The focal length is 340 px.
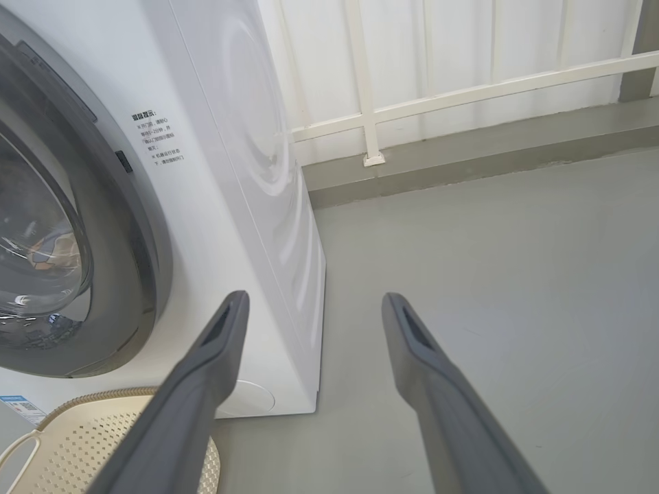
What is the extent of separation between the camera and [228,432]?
1.669 ft

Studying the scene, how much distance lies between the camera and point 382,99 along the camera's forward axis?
100.1 centimetres

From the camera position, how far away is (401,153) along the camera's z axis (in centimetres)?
110.4

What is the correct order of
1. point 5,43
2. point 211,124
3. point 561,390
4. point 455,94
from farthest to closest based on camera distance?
point 455,94, point 561,390, point 211,124, point 5,43

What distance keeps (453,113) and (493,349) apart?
2.677ft

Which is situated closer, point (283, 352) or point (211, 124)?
point (211, 124)

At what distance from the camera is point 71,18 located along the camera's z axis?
0.217m

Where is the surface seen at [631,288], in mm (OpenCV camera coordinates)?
(496, 68, 564)

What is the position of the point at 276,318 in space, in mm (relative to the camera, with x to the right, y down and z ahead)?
(-61, 83, 389)

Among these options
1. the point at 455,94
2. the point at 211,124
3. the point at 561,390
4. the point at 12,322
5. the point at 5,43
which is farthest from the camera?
the point at 455,94

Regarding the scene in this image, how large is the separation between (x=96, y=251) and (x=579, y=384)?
0.600 m

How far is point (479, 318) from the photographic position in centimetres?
58.8

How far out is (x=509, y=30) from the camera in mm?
911

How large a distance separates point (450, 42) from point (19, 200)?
40.77 inches

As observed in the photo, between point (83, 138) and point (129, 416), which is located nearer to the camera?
point (83, 138)

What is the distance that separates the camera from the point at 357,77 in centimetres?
92.7

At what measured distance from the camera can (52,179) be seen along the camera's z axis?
25.0 centimetres

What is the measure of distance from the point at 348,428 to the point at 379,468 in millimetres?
67

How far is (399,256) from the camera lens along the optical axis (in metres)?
0.775

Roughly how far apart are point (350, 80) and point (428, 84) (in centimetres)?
22.2

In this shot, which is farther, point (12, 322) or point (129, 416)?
point (129, 416)

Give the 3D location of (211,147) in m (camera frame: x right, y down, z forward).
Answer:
(-0.105, -0.089, 0.290)

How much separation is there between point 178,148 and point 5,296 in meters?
0.354
